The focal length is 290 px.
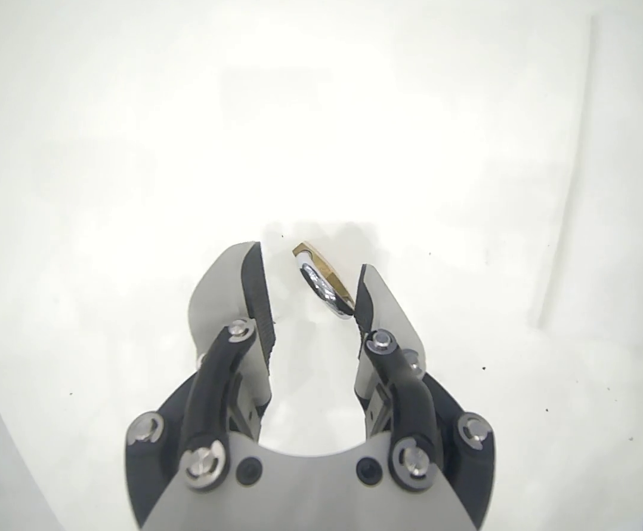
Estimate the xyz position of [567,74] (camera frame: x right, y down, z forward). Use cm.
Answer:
(15.0, -11.7, 16.6)

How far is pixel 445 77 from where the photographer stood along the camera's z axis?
0.169m

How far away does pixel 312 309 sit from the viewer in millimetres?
186

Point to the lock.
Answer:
(322, 284)

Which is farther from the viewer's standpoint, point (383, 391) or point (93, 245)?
point (93, 245)

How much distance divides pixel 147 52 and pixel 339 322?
0.210m

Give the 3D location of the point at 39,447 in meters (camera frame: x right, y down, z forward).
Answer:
(-0.224, 0.144, 0.201)

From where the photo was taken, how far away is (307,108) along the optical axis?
17.3cm

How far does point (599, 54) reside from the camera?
0.537 ft

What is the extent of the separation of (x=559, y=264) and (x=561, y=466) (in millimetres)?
153

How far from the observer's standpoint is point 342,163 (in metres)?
0.176

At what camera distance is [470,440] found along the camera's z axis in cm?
7.4

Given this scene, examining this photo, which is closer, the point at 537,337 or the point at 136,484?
the point at 136,484

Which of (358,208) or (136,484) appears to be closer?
(136,484)

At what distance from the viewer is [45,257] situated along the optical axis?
0.609 ft

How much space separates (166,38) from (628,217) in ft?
1.029

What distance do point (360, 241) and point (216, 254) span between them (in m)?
0.093

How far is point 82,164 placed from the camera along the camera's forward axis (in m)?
0.179
